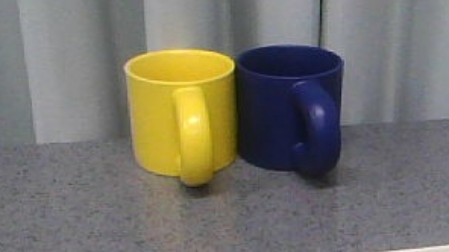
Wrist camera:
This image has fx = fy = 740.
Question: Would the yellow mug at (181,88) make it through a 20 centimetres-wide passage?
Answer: yep

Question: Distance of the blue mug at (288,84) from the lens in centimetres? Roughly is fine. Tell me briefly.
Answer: Seen from the camera, the blue mug at (288,84) lies at a depth of 57 centimetres.

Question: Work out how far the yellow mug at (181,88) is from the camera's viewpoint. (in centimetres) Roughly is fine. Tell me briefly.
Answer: The depth of the yellow mug at (181,88) is 56 centimetres.

